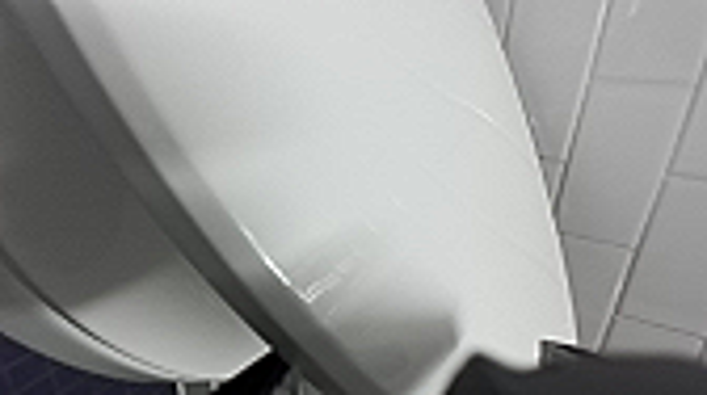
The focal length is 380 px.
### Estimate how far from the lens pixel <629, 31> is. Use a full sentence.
Pixel <629, 31> is at a depth of 308 mm.

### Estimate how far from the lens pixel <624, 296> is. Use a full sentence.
Pixel <624, 296> is at a depth of 371 mm.

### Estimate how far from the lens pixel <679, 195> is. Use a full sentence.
Pixel <679, 195> is at a depth of 325 mm.

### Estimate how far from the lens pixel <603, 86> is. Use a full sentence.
Pixel <603, 86> is at a depth of 326 mm.

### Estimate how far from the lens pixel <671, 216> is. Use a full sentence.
Pixel <671, 216> is at a depth of 333 mm.

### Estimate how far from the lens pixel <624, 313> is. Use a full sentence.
Pixel <624, 313> is at a depth of 376 mm.

